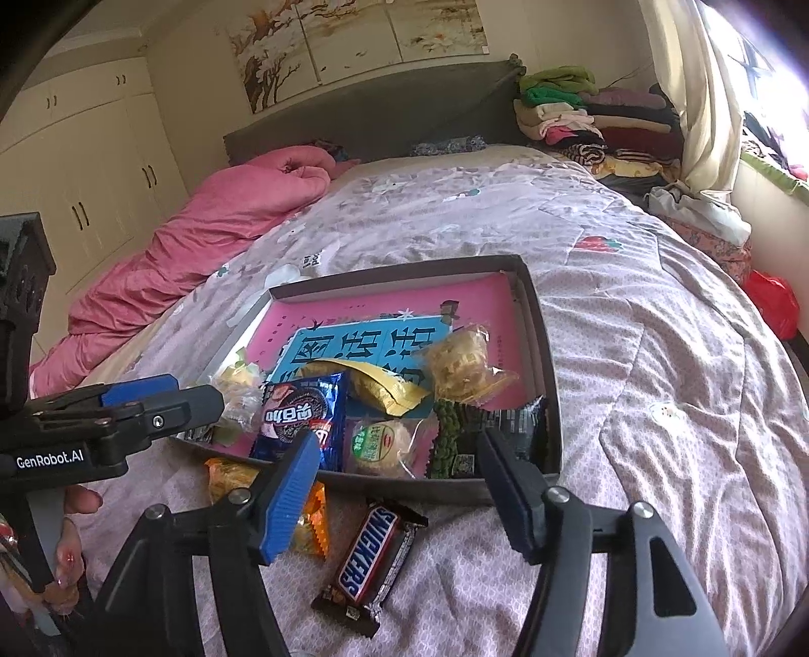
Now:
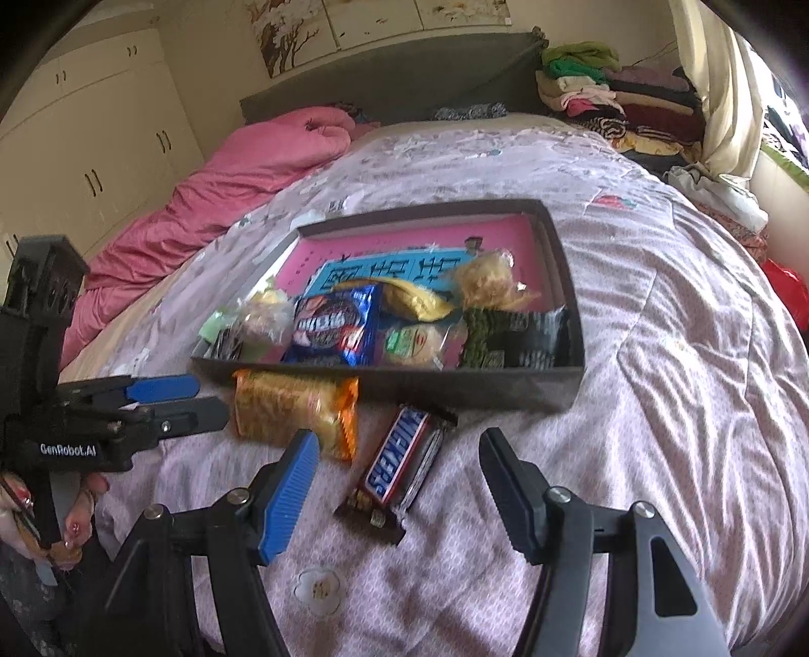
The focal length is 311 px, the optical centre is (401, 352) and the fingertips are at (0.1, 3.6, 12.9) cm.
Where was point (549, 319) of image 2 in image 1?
[525, 415]
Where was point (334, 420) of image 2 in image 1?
[304, 522]
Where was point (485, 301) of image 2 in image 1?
[457, 390]
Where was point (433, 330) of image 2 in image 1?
[401, 427]
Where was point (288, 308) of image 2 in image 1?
[257, 392]
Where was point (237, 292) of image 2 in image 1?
[210, 361]
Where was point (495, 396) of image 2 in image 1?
[466, 498]
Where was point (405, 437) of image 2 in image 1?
[374, 540]
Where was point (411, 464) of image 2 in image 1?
[382, 566]
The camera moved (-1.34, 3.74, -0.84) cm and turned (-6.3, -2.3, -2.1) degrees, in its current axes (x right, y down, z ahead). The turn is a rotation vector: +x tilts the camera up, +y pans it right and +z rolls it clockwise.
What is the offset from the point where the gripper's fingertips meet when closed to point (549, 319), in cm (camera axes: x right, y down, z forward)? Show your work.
Same point in image 1: (525, 415)
Lens distortion: too large to triangulate
Estimated depth: about 15.7 cm
Right of the camera: about 8.2 cm
Down from the camera: about -1.8 cm
Offset = (right, down, depth) - fingertips = (8.2, -1.8, 15.7) - (0.1, 3.6, 12.9) = (8.1, -5.4, 2.8) cm
Between the fingers? no
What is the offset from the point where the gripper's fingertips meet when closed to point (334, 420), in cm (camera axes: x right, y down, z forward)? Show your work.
Same point in image 1: (304, 522)
Lens distortion: too large to triangulate
Estimated depth: about 16.6 cm
Right of the camera = (x - centre x) * depth / focal length = (334 - 401) * 16.6 / 311 = -3.6 cm
Down from the camera = (y - centre y) * depth / focal length = (420 - 352) * 16.6 / 311 = 3.6 cm
Offset = (right, down, depth) - fingertips = (-3.6, 3.6, 16.6) - (0.1, 3.6, 12.9) = (-3.7, 0.0, 3.7) cm
Between the fingers? no
